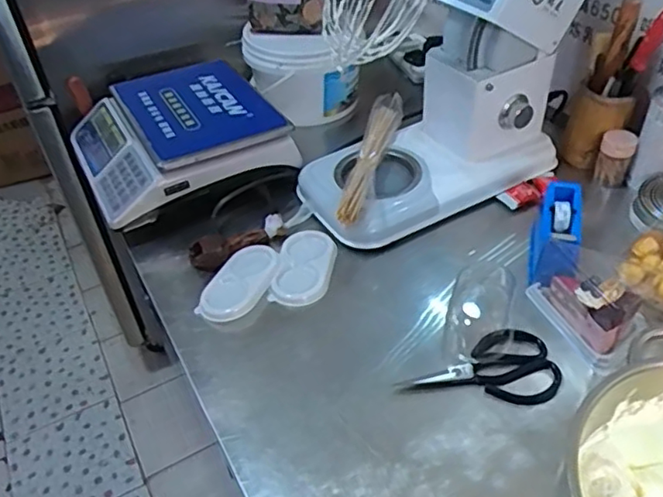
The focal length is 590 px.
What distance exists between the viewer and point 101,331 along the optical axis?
5.815 feet

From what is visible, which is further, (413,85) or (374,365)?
(413,85)

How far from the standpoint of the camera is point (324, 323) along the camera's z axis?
30.86 inches

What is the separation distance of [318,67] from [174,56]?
312 millimetres

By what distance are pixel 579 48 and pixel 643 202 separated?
1.013 feet

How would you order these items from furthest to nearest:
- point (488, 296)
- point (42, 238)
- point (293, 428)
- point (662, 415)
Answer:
1. point (42, 238)
2. point (488, 296)
3. point (293, 428)
4. point (662, 415)

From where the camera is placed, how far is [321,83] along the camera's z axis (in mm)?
1110

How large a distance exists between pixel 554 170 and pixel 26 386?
4.805 ft

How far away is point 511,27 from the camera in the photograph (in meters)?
0.85

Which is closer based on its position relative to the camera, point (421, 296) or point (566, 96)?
point (421, 296)

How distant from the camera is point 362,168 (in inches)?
35.77

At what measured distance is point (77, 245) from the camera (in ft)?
6.63

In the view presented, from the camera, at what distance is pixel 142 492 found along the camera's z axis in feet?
4.64

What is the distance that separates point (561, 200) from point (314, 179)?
385 mm

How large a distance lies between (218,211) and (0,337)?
46.41 inches

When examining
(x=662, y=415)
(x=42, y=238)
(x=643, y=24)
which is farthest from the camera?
(x=42, y=238)

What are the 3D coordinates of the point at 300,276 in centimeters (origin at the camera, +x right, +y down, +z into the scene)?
(-4.4, 4.0, 84.9)

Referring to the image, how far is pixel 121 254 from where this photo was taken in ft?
3.10

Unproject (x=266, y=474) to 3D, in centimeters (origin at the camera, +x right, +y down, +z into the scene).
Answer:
(-7.2, 24.7, 64.8)

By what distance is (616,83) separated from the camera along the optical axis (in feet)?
3.00

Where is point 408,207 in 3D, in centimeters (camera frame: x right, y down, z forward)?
(11.5, -6.1, 89.5)

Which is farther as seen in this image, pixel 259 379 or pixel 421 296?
pixel 421 296

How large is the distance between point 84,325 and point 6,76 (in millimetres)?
877
